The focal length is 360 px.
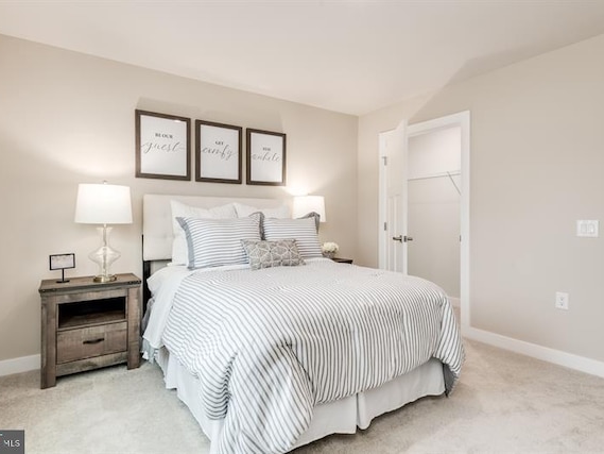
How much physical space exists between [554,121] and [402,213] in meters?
1.42

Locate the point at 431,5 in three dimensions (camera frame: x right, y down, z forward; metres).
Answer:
(0.82, -1.41, 2.31)

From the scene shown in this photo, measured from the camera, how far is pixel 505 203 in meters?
3.29

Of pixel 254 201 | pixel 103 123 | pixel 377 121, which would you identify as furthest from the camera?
pixel 377 121

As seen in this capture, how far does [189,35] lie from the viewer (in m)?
2.63

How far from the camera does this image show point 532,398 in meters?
2.33

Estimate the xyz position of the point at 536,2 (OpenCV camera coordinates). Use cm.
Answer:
(148, -141, 231)

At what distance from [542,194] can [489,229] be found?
1.72ft

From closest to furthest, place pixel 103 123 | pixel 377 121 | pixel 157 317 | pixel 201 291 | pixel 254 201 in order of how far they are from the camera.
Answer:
1. pixel 201 291
2. pixel 157 317
3. pixel 103 123
4. pixel 254 201
5. pixel 377 121

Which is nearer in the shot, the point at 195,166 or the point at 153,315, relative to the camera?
the point at 153,315

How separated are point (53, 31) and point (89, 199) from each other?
1.25 meters

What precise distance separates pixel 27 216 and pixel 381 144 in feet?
12.0

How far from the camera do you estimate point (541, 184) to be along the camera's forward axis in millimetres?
3056

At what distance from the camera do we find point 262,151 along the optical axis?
3.86 m

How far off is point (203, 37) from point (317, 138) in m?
1.96

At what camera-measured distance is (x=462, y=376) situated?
8.64 ft

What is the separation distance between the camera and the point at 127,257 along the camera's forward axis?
10.1 ft

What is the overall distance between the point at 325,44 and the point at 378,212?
2237 millimetres

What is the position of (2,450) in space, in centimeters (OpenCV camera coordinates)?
(-132, 98, 154)

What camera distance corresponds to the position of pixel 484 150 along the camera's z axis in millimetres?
3426

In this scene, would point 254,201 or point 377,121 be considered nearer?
point 254,201

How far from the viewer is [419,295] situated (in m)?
2.15

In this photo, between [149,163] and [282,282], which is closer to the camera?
[282,282]
